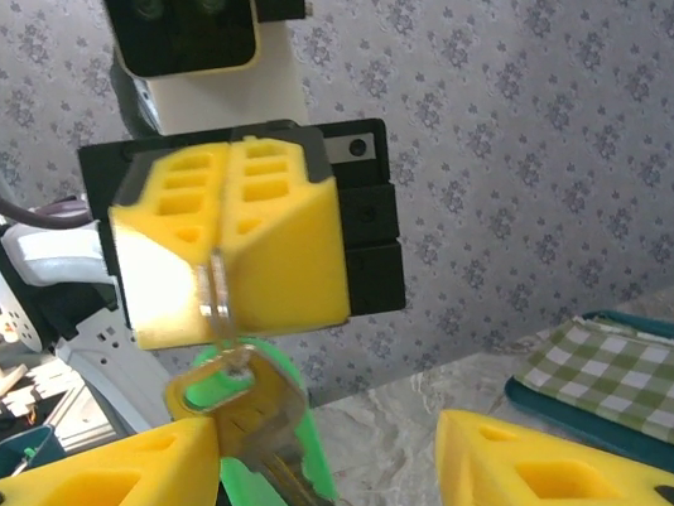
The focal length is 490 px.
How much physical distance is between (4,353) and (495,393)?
1198 mm

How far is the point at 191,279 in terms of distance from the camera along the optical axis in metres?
0.089

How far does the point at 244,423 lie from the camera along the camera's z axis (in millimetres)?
98

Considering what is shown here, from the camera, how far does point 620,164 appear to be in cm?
73.3

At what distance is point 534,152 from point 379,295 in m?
0.631

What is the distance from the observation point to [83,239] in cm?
34.5

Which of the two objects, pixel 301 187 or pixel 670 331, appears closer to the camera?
pixel 301 187

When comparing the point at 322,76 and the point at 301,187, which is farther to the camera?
the point at 322,76

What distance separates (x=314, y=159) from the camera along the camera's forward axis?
0.124 m

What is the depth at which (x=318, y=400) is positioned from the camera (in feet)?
2.695

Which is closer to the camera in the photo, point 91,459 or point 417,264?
point 91,459

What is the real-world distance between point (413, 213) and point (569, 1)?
347 millimetres

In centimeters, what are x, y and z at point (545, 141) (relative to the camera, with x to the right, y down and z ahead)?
(29.9, -16.0, 71.4)

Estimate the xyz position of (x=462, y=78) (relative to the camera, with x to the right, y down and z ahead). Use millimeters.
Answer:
(172, -239, 678)

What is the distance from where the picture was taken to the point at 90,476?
0.070 meters

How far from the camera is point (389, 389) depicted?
0.738 meters

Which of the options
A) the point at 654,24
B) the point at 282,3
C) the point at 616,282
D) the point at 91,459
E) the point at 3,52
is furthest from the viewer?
the point at 616,282

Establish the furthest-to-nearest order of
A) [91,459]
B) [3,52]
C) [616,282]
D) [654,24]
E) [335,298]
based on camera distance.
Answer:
[616,282]
[654,24]
[3,52]
[335,298]
[91,459]

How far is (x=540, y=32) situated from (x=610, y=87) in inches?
5.13

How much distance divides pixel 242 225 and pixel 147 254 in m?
0.020

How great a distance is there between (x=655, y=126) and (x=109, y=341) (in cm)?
77.1

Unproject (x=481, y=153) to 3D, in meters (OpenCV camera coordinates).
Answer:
(0.207, -0.143, 0.712)

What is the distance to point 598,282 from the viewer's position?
2.600 feet
